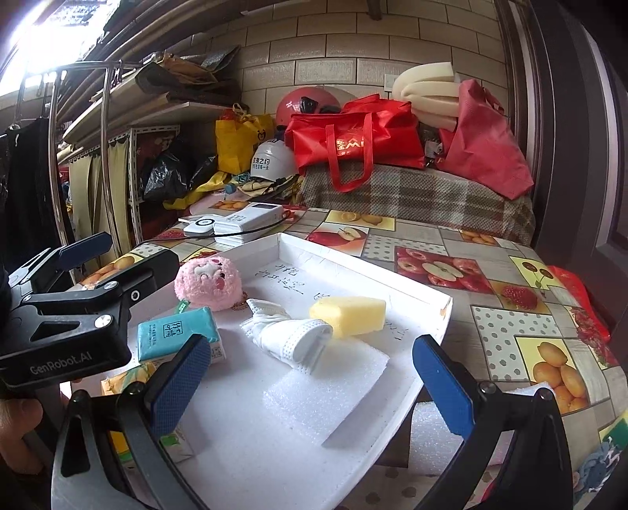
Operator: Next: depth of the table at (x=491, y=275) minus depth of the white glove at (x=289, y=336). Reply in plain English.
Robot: The front-to-back separation from the white glove at (x=289, y=336) back to the table at (x=491, y=275) is 0.171 metres.
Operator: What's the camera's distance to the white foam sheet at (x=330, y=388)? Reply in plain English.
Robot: The z-distance from the camera to the white foam sheet at (x=330, y=388) is 0.150 metres.
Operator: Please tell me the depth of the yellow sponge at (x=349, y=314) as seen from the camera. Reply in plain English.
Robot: The depth at the yellow sponge at (x=349, y=314) is 0.193 metres.
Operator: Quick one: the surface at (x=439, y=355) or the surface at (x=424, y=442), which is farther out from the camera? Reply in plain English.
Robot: Checking the surface at (x=424, y=442) against the surface at (x=439, y=355), the farther from the camera turns out to be the surface at (x=424, y=442).
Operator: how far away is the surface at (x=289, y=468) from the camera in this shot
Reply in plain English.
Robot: The surface at (x=289, y=468) is at a depth of 0.111 metres.
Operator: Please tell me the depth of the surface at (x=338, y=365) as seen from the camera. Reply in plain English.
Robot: From where the picture was taken, the surface at (x=338, y=365) is about 0.166 metres away.
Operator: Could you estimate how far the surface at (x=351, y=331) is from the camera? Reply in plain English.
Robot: From where the picture was taken, the surface at (x=351, y=331) is about 0.193 metres away.
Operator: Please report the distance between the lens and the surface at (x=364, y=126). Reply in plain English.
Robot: In camera coordinates, the surface at (x=364, y=126) has a depth of 0.570 metres.
